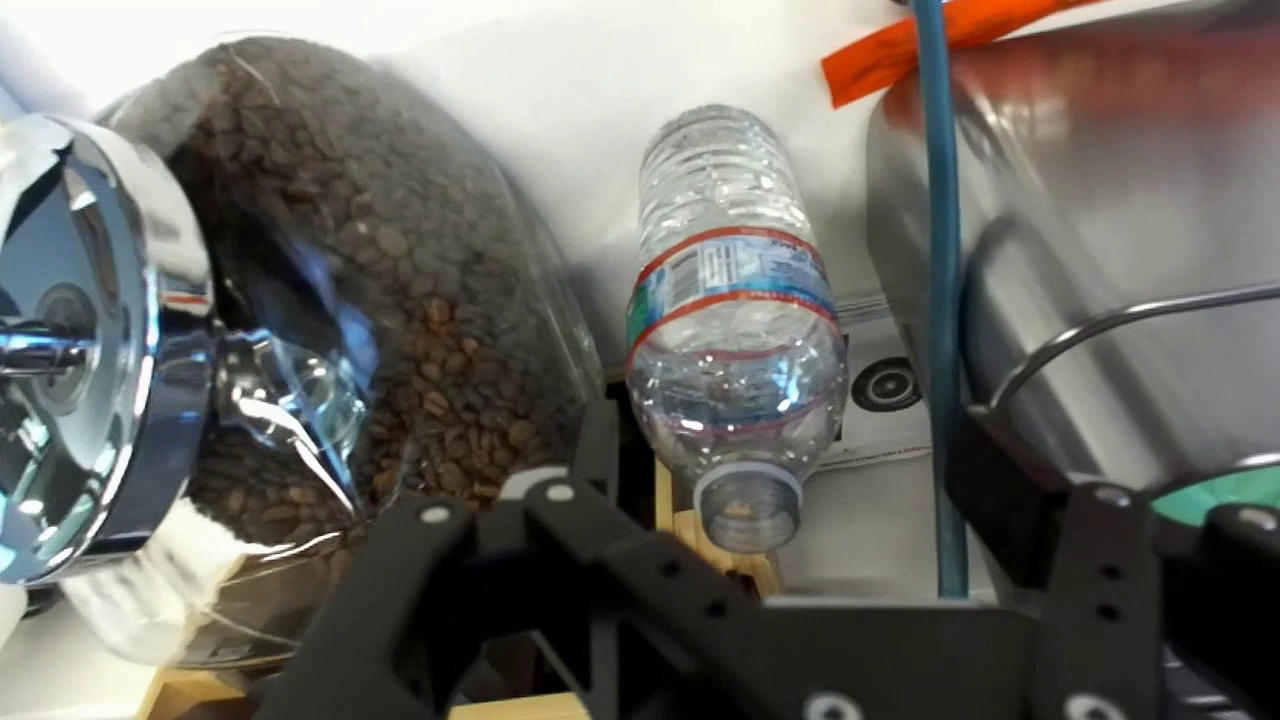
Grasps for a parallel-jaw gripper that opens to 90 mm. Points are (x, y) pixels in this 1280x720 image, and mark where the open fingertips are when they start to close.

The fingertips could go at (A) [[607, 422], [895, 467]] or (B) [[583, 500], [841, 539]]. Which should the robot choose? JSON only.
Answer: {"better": "A", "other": "misses"}

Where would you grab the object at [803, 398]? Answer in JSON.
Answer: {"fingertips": [[597, 457], [894, 408]]}

